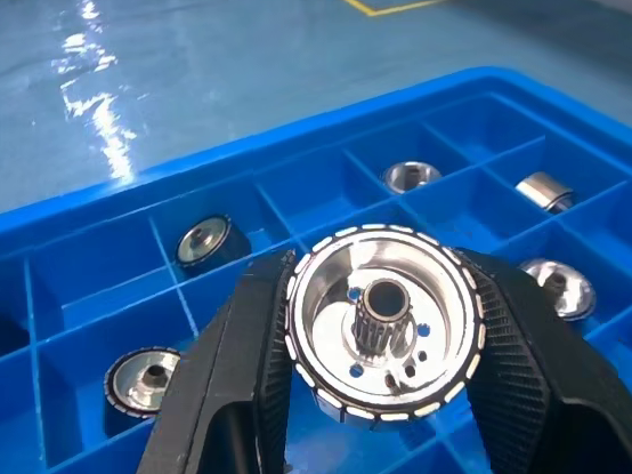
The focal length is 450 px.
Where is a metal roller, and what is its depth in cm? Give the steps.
Location: (386, 338)
Edge pixels: (359, 227), (408, 420)
Apparent size = √((408 − 359)² + (420 − 227)²) = 199 px
Real size ≈ 3.5 cm
Distance from the camera = focal length × real size / apparent size = 450 × 3.5 / 199 = 7.9 cm
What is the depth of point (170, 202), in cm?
22.0
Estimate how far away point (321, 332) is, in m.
0.081
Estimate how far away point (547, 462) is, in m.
0.063
